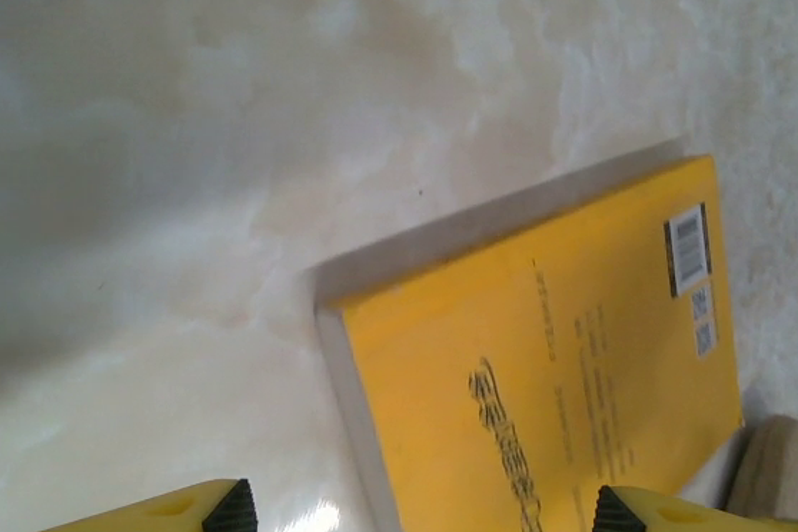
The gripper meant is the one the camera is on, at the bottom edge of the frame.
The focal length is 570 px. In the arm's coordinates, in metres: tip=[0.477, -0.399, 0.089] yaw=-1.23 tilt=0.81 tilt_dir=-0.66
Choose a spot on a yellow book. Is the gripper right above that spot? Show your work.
Yellow book: at (547, 389)
Where the gripper would land: (256, 431)
Gap right in the image: about 0.095 m
Gap up in the image: about 0.001 m
Image right, in the arm's axes = (cos(yaw), sin(yaw)) = (cos(-1.23), sin(-1.23)) = (0.334, -0.942)
Image up, in the arm's axes = (-sin(yaw), cos(yaw)) = (0.942, 0.334)
Move = gap right * image right + gap up * image up = 0.095 * (0.334, -0.942) + 0.001 * (0.942, 0.334) = (0.033, -0.089) m
Target = tip + move = (0.477, -0.399) + (0.033, -0.089) = (0.510, -0.488) m
Length of the move = sqrt(0.033^2 + (-0.089)^2) = 0.095 m
Lined up (within 0.02 m)? 0.095 >= 0.02, so no
